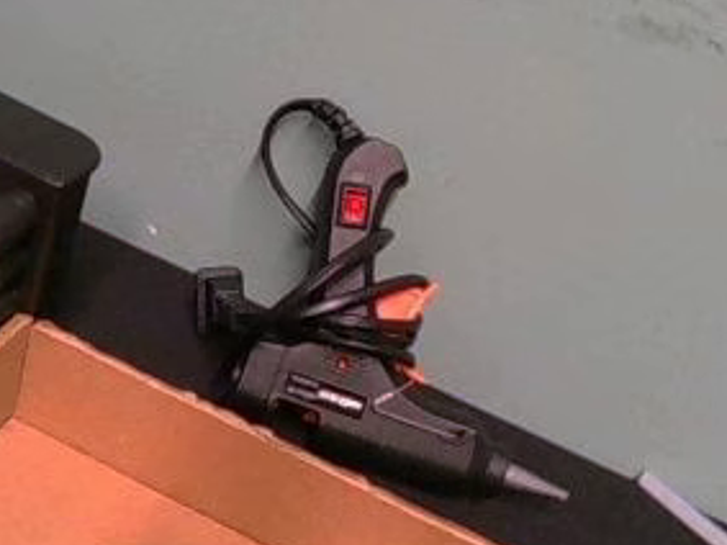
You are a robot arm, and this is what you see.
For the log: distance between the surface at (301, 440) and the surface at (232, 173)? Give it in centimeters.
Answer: The distance is about 10.9 centimeters.
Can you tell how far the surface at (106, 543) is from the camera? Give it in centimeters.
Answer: Approximately 29.1 centimeters.
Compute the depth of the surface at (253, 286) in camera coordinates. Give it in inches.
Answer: The depth is 16.3 inches.
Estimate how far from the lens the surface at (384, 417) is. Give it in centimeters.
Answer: Estimated at 34.6 centimeters.
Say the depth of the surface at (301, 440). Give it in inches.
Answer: The surface at (301, 440) sits about 13.9 inches away.
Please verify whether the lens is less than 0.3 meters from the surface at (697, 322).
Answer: no
